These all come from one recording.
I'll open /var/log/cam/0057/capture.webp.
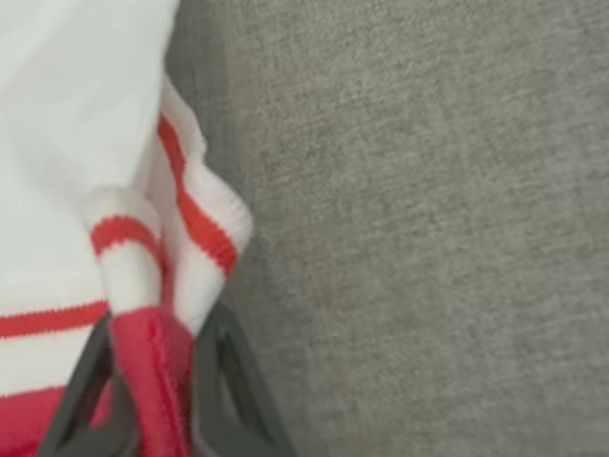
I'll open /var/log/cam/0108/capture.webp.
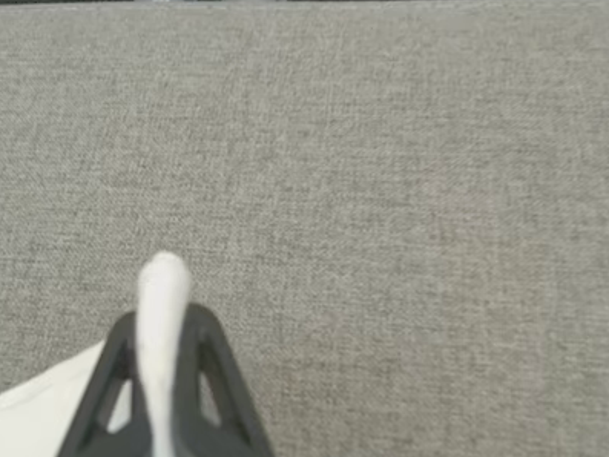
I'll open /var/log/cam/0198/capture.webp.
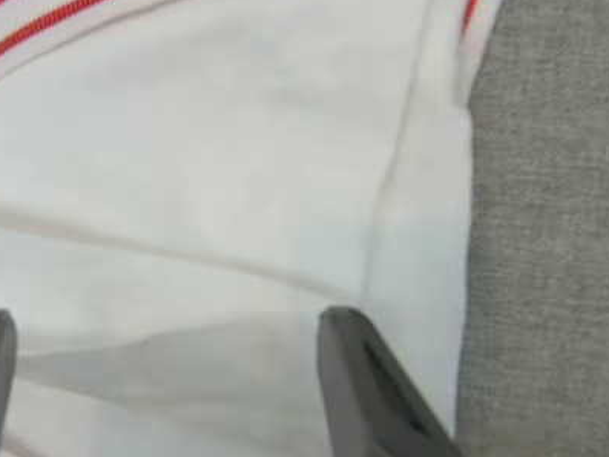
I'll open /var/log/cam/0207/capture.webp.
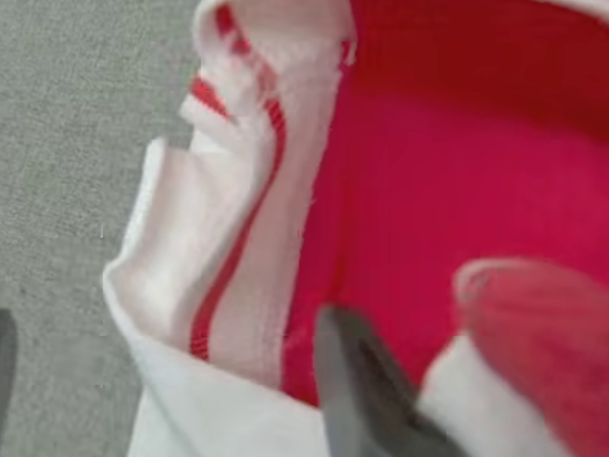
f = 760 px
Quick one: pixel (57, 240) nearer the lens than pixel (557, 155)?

nope

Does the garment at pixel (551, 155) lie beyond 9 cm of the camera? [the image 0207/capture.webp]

yep

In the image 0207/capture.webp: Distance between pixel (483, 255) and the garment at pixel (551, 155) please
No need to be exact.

~2 cm

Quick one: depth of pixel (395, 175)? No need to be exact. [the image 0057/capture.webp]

13 cm or so.

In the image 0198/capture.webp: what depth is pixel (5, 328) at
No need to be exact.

The camera is 9 cm from pixel (5, 328).

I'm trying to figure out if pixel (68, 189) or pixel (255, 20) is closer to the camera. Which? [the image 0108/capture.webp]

Pixel (68, 189), it seems.

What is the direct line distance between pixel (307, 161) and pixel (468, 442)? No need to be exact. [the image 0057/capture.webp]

5 cm or so.

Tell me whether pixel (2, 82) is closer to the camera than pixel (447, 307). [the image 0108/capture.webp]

nope

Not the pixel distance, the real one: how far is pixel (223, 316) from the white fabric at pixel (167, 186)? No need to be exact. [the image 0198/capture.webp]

About 3 cm.

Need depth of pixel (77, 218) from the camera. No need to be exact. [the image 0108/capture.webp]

Roughly 17 cm.

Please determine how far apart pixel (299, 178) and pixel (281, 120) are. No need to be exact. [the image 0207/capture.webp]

1 cm or so.

